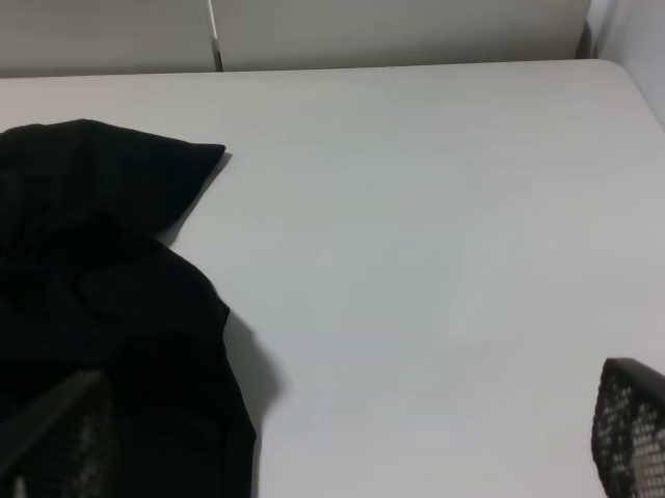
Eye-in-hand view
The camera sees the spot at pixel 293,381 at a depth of 41.7 cm.
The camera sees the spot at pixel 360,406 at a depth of 40.3 cm.
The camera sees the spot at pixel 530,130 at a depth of 59.9 cm.
